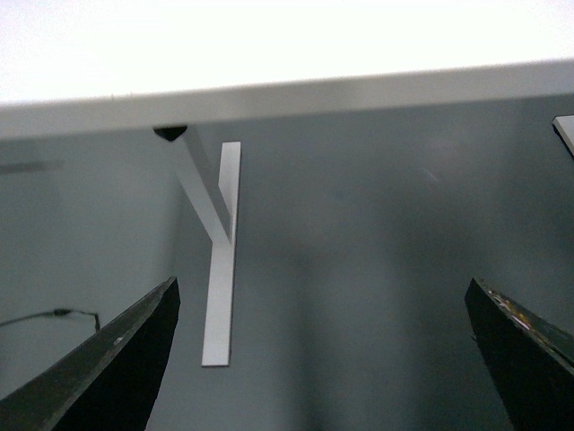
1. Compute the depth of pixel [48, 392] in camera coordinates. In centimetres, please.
6.1 centimetres.
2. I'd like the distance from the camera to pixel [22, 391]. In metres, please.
0.061 metres.
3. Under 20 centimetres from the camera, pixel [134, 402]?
Yes.
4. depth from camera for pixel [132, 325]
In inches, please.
3.1 inches.
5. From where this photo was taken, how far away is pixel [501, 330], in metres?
0.084 metres.
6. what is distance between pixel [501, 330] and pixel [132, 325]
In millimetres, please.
85 millimetres.
